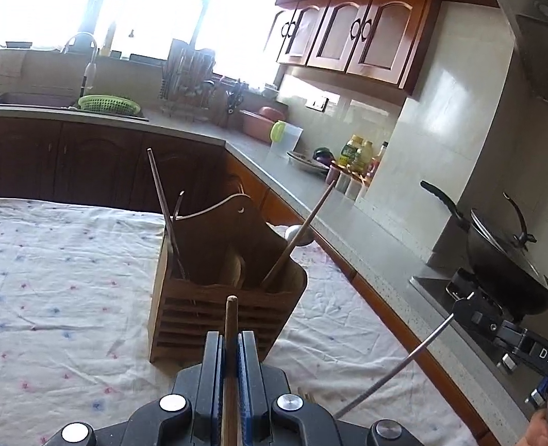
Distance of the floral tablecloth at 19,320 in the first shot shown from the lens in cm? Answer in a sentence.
The floral tablecloth at 19,320 in the first shot shown is at a depth of 26.9 cm.
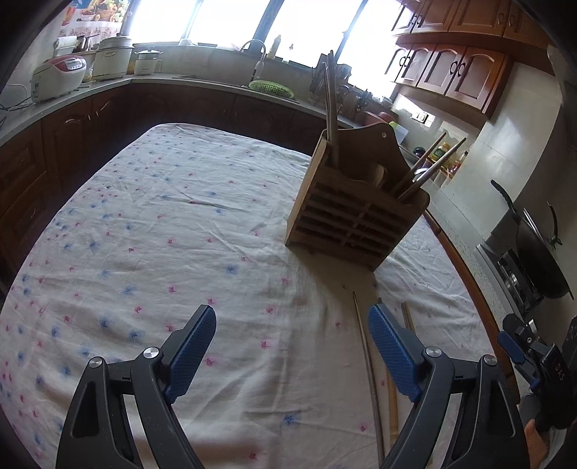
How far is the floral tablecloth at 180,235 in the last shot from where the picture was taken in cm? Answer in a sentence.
The distance from the camera to the floral tablecloth at 180,235 in the last shot is 23.9 cm.
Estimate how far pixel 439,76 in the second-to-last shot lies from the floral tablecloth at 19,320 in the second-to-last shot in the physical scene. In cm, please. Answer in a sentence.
The floral tablecloth at 19,320 in the second-to-last shot and pixel 439,76 in the second-to-last shot are 123.2 cm apart.
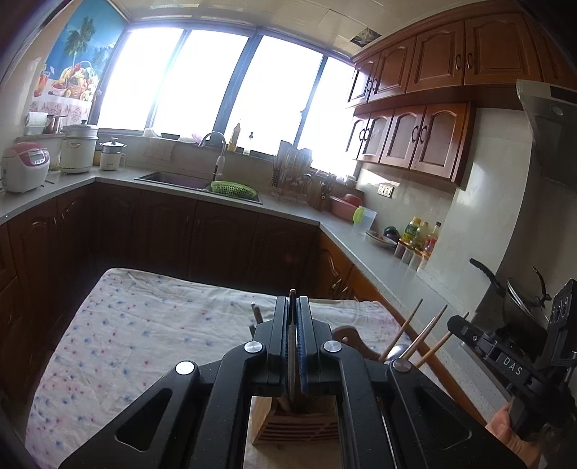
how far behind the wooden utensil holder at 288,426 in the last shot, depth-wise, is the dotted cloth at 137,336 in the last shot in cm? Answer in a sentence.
Subtracting the depth of the wooden utensil holder at 288,426 in the last shot from that of the dotted cloth at 137,336 in the last shot gives 11.8 cm.
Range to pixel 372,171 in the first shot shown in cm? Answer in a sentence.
From where the picture was taken, pixel 372,171 in the first shot shown is about 129.9 cm away.
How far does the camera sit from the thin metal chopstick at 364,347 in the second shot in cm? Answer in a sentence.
By my estimate, the thin metal chopstick at 364,347 in the second shot is 22.0 cm from the camera.
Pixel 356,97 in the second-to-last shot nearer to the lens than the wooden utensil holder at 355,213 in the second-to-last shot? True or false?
False.
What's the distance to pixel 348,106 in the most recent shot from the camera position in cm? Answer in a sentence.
Along the camera's viewing axis, pixel 348,106 in the most recent shot is 157.7 cm out.
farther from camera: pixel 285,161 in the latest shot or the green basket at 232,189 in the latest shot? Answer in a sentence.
Ranking pixel 285,161 in the latest shot and the green basket at 232,189 in the latest shot by depth, the farther comes out as pixel 285,161 in the latest shot.
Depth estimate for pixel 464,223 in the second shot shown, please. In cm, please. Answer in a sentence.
From where the picture was taken, pixel 464,223 in the second shot shown is about 62.7 cm away.
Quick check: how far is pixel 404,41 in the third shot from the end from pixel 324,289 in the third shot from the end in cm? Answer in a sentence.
The segment joining pixel 404,41 in the third shot from the end and pixel 324,289 in the third shot from the end has a length of 95.2 cm.
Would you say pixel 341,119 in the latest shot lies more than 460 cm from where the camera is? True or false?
False.
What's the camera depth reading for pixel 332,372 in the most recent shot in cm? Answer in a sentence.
The estimated depth of pixel 332,372 in the most recent shot from the camera is 7.0 cm.
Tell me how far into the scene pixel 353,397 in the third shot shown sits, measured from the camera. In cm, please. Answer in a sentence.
Along the camera's viewing axis, pixel 353,397 in the third shot shown is 5.3 cm out.
